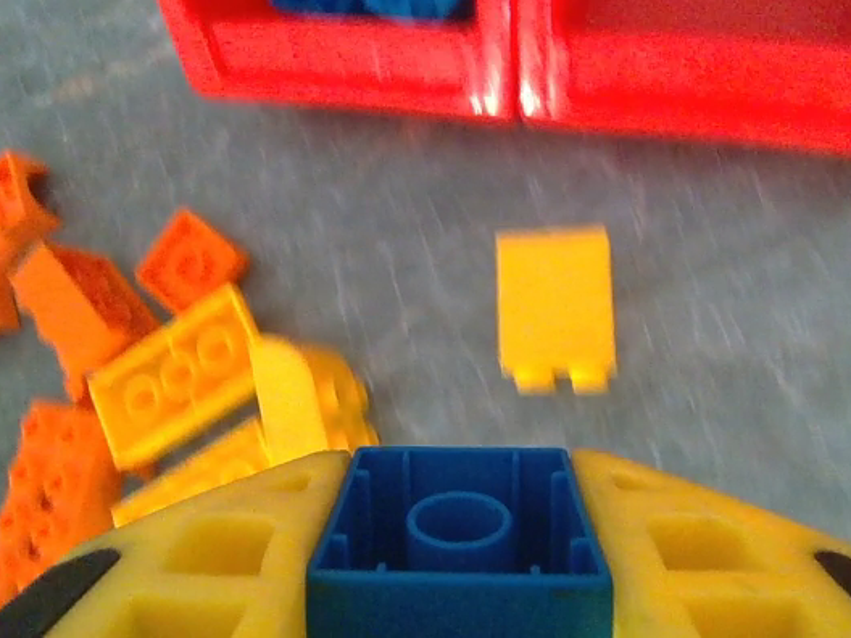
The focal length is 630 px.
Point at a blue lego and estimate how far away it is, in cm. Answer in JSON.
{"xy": [476, 577], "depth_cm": 6.2}
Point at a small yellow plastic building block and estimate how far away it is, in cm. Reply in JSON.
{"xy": [555, 292], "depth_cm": 17.7}
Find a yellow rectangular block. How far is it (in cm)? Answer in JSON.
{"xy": [236, 456], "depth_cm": 21.3}
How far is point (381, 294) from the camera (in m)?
0.22
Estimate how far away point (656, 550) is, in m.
0.07
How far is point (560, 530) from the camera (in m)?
0.08
